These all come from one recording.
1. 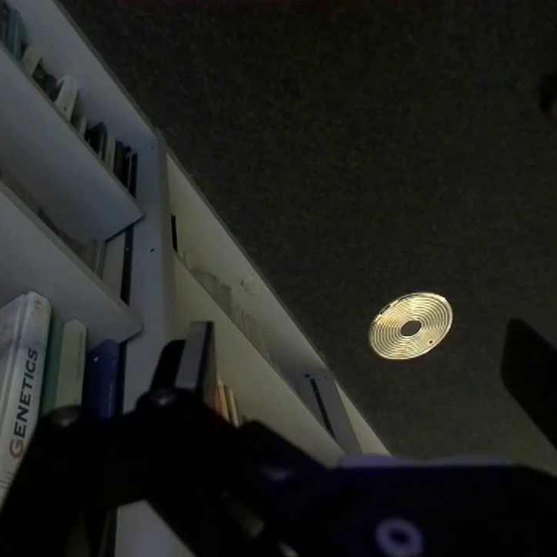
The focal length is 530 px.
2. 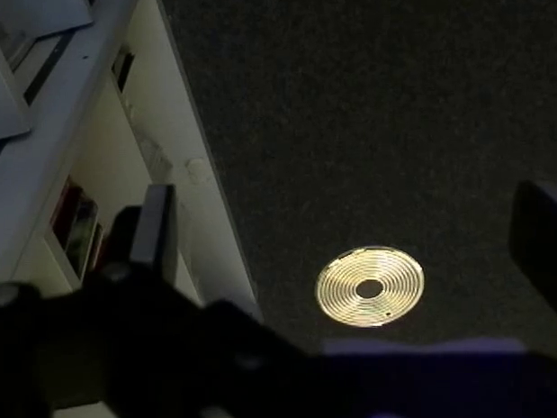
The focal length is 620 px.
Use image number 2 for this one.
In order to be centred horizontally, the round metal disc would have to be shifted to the left.
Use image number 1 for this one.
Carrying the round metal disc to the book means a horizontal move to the left in the frame.
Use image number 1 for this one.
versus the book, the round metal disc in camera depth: farther
